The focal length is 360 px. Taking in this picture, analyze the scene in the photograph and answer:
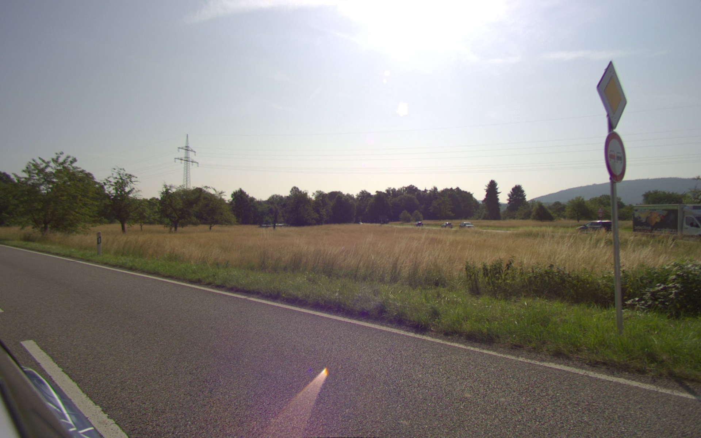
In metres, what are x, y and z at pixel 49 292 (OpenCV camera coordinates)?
(-6.02, 1.49, 7.42)

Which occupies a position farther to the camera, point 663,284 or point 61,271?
point 61,271

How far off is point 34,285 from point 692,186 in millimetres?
60063

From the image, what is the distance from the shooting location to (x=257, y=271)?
9979 mm

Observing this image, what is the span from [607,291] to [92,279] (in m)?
11.1

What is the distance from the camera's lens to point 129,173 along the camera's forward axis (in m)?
43.0

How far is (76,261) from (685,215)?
126 feet

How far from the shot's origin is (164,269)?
9.80 meters

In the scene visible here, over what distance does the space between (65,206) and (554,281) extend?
32229 mm

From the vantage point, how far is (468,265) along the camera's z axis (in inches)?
287

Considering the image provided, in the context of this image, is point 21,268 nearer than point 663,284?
No

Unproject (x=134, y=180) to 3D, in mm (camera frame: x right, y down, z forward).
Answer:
(-25626, -4347, 44304)

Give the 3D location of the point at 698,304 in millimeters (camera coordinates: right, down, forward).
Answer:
(5279, 1268, 5441)

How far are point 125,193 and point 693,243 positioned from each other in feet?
171

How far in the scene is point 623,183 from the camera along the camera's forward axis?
4228 millimetres

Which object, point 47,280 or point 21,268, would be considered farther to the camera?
point 21,268

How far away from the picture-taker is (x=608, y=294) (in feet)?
19.9

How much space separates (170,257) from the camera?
12963mm

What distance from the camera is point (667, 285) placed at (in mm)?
5961

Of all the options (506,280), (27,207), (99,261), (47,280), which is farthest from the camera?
(27,207)

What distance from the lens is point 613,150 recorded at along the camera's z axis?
422 cm

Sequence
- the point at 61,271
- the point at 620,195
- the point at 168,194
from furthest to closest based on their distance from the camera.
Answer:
the point at 168,194, the point at 61,271, the point at 620,195

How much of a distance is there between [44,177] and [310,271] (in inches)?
1105
